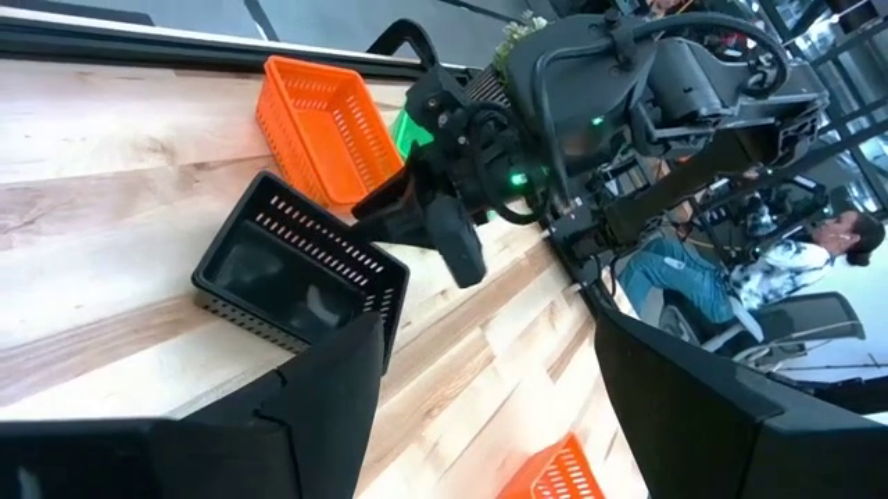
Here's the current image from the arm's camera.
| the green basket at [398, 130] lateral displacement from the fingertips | left by 6.9 cm |
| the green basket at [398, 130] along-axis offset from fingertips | 43.8 cm |
